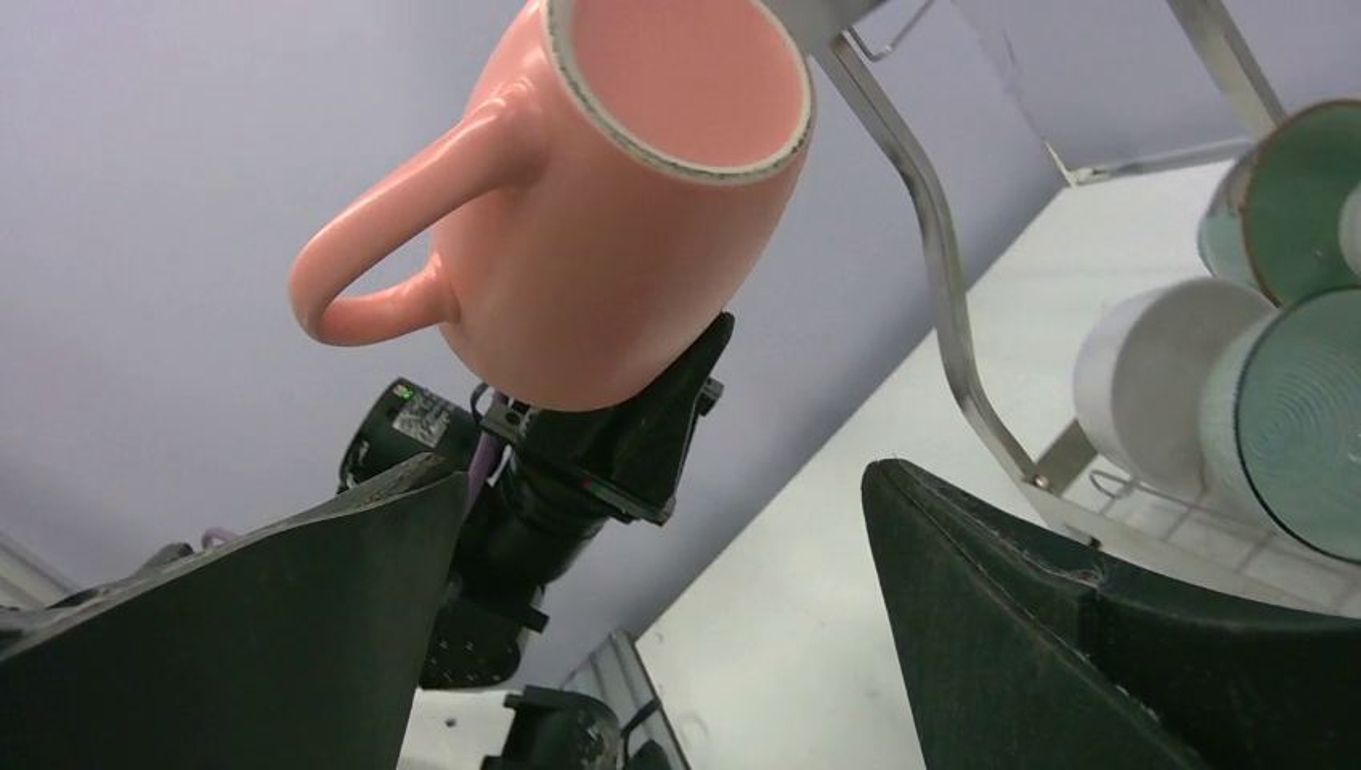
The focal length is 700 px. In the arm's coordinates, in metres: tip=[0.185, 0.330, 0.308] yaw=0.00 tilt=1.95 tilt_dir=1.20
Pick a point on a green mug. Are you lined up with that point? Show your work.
Green mug: pixel (1278, 233)
Spot straight below the gripper: below the image
Gap right in the image ~ 0.245 m
Gap up in the image ~ 0.217 m
Image right, in the arm's axes = (cos(yaw), sin(yaw)) = (cos(0.00), sin(0.00)) = (1.000, 0.000)
Image up, in the arm's axes = (-sin(yaw), cos(yaw)) = (0.000, 1.000)
Move = gap right * image right + gap up * image up = 0.245 * (1.000, 0.000) + 0.217 * (0.000, 1.000) = (0.245, 0.217) m
New position = tip + move = (0.185, 0.330) + (0.245, 0.217) = (0.430, 0.547) m
Length of the move = sqrt(0.245**2 + 0.217**2) = 0.327 m
Lined up (within 0.02 m)? 0.327 >= 0.02, so no
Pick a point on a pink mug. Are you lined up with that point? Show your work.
Pink mug: pixel (602, 191)
Spot straight below the gripper: below the image
Gap right in the image ~ 0.030 m
Gap up in the image ~ 0.000 m
Image right, in the arm's axes = (cos(yaw), sin(yaw)) = (cos(0.00), sin(0.00)) = (1.000, 0.000)
Image up, in the arm's axes = (-sin(yaw), cos(yaw)) = (0.000, 1.000)
Move = gap right * image right + gap up * image up = 0.030 * (1.000, 0.000) + 0.000 * (0.000, 1.000) = (0.030, 0.000) m
New position = tip + move = (0.185, 0.330) + (0.030, 0.000) = (0.215, 0.330) m
Length of the move = sqrt(0.030**2 + 0.000**2) = 0.030 m
Lined up (within 0.02 m)? 0.030 >= 0.02, so no
